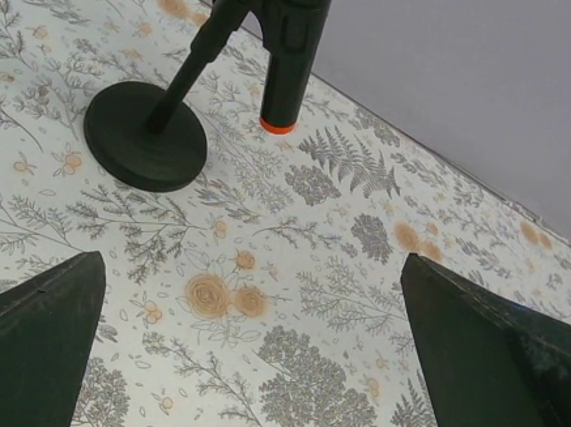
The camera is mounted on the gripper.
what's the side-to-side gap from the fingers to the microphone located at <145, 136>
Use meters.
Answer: 0.100 left
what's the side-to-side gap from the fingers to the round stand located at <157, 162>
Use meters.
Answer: 0.089 left
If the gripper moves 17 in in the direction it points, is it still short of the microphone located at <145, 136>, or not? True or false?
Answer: False.
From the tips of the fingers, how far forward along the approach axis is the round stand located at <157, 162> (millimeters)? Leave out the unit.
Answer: 233
